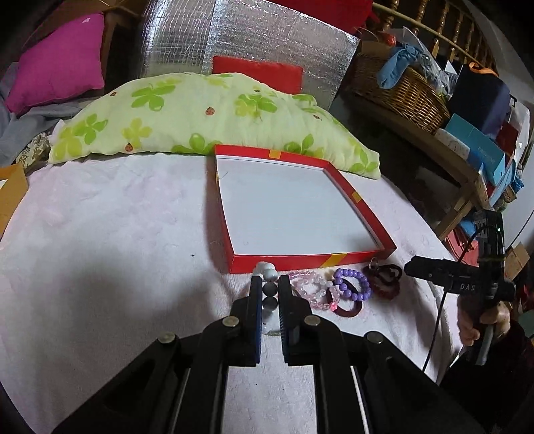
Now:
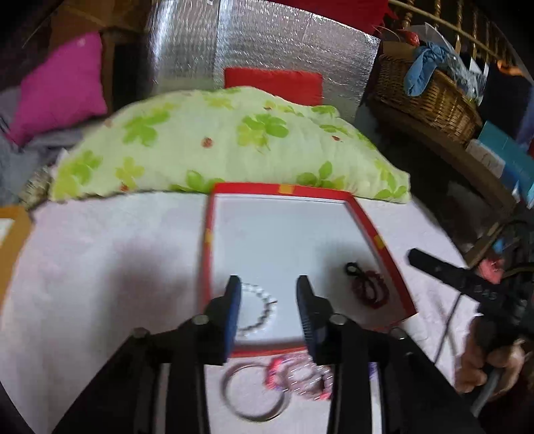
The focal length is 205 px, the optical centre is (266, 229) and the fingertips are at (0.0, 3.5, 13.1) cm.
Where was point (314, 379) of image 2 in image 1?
[321, 293]
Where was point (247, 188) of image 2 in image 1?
[243, 150]
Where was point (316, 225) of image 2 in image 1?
[302, 184]
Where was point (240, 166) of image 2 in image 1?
[238, 132]
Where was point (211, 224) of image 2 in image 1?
[215, 176]
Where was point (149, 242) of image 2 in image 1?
[157, 189]
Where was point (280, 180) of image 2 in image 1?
[270, 146]
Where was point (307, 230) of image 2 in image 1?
[295, 186]
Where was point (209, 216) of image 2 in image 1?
[215, 167]
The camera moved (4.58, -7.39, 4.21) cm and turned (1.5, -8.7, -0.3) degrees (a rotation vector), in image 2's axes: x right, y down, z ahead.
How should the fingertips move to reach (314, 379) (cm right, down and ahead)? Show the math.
In image 1: (321, 293)
Lens distortion: too large to triangulate
Depth by eye ≈ 16.8 cm
Right of the camera ≈ 5.0 cm
Down from the camera ≈ 15.7 cm
Offset = (right, down, depth) − fingertips = (5.0, 15.7, 16.8) − (0.0, 3.5, 13.1) = (5.0, 12.2, 3.7) cm
Between the fingers? no
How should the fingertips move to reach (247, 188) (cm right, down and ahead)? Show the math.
In image 1: (243, 150)
Lens distortion: too large to triangulate
Depth by eye ≈ 35.2 cm
Right of the camera ≈ -3.4 cm
Down from the camera ≈ -7.2 cm
Offset = (right, down, depth) − fingertips = (-3.4, -7.2, 35.2) − (0.0, 3.5, 13.1) = (-3.4, -10.7, 22.1) cm
Between the fingers? no
